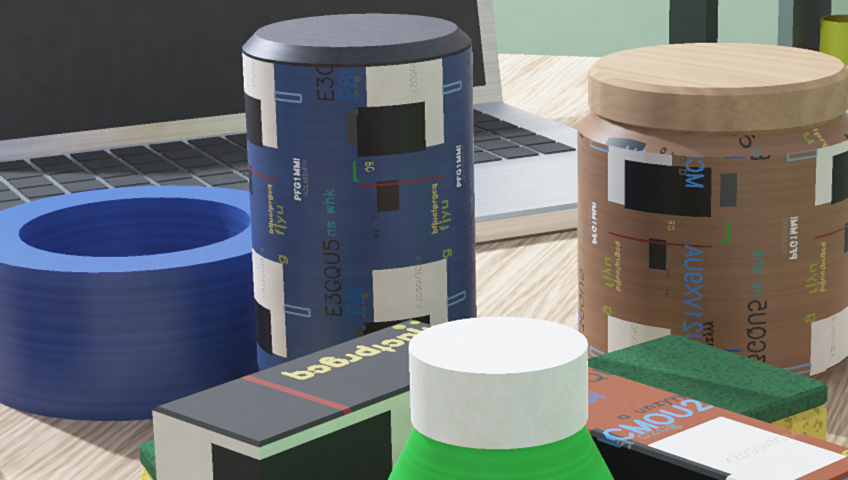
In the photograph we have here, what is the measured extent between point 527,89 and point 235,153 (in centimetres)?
24.9

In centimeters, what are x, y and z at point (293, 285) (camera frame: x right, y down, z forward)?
(-3.7, 1.3, 56.2)

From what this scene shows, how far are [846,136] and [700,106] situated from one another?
0.05 metres

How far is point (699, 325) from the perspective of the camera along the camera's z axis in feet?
2.00

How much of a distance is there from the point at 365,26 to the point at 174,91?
38.7cm

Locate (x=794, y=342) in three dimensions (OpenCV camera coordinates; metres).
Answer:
(0.115, 0.032, 0.614)

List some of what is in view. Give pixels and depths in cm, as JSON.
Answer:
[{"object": "can", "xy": [358, 178], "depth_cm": 54.7}, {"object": "jar", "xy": [716, 202], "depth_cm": 59.8}]

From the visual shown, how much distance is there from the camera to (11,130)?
3.008 feet

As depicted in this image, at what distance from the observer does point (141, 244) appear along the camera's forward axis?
0.69 m

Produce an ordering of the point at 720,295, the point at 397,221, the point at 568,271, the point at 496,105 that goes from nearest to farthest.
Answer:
the point at 397,221, the point at 720,295, the point at 568,271, the point at 496,105

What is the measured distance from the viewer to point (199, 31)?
952 mm

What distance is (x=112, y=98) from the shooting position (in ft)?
3.07

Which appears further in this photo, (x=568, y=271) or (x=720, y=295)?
(x=568, y=271)

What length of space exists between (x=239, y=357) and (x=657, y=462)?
0.26m

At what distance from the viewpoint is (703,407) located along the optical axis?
409mm

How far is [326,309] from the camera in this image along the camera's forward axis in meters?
0.56

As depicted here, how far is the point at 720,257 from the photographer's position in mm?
602

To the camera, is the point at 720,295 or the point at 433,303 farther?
the point at 720,295
